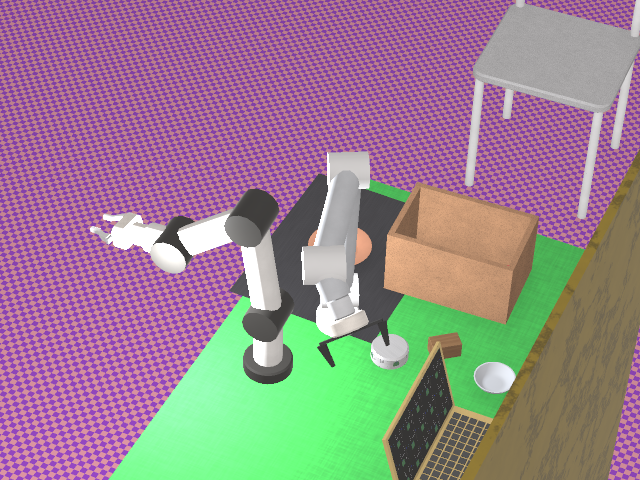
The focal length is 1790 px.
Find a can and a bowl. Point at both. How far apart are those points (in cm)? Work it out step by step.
Can: at (391, 353), depth ≈ 399.5 cm
Bowl: at (494, 377), depth ≈ 399.1 cm
Gap across the image ≈ 23.5 cm
Depth gap = 399.5 − 399.1 = 0.4 cm
Total distance = √(gap across the image² + depth gap²) = √(23.5² + 0.4²) = 23.5 cm
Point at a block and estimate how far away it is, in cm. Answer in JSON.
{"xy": [447, 345], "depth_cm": 401.0}
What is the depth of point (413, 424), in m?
3.72
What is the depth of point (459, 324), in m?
4.12
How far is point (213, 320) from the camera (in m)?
5.33
